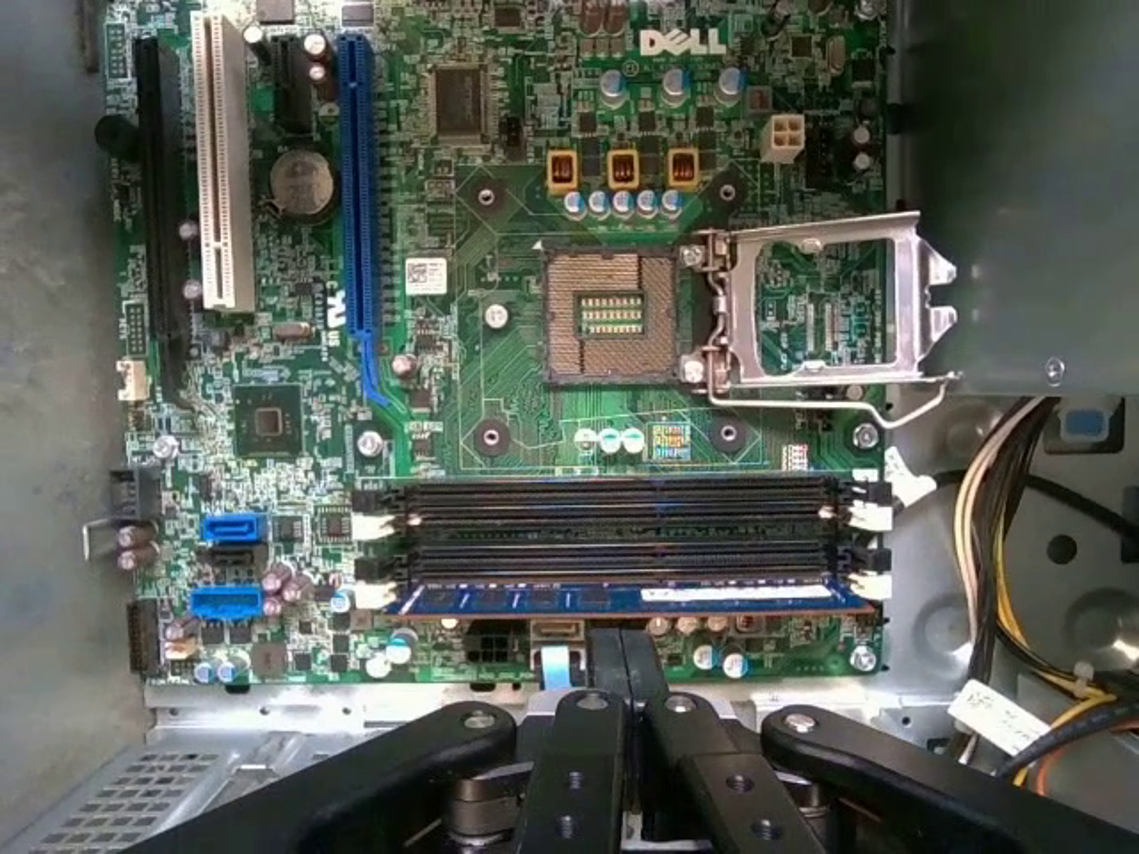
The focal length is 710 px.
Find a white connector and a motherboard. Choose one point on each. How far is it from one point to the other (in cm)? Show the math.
White connector: pixel (219, 45), depth ≈ 20.4 cm
Motherboard: pixel (429, 449), depth ≈ 22.4 cm
Offset in the image plane ≈ 13.2 cm
Depth offset = 22.4 − 20.4 = 2.0 cm
Distance = √(offset in the image plane² + depth offset²) = √(13.2² + 2.0²) = 13.4 cm
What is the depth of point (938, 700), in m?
0.234
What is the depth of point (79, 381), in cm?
20.9
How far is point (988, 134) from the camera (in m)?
0.178
